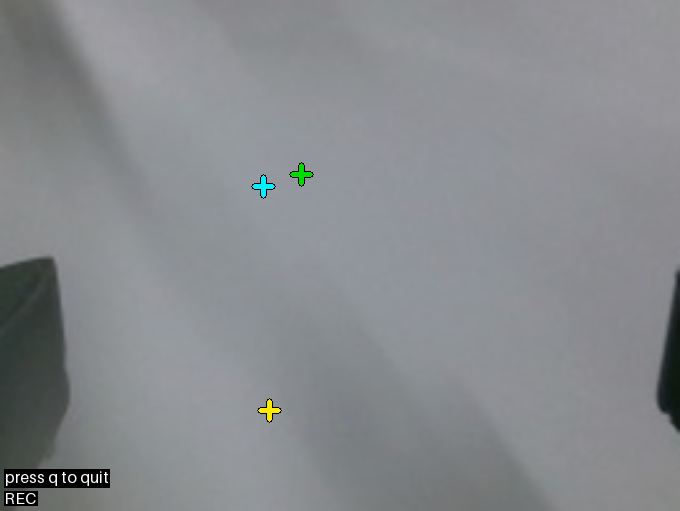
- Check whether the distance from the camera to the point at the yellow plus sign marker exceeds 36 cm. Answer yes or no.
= no
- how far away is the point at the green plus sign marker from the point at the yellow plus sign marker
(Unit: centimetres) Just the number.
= 7.0
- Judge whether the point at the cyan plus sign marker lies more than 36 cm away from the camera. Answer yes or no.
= no
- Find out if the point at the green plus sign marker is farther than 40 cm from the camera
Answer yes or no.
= no
